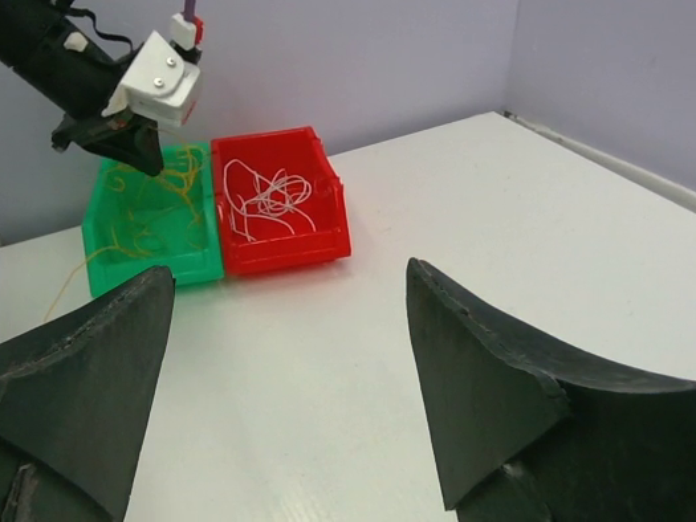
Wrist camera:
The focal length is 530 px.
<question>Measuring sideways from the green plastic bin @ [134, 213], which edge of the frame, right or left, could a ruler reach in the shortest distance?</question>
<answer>left</answer>
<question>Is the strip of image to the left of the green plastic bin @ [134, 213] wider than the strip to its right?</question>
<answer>no</answer>
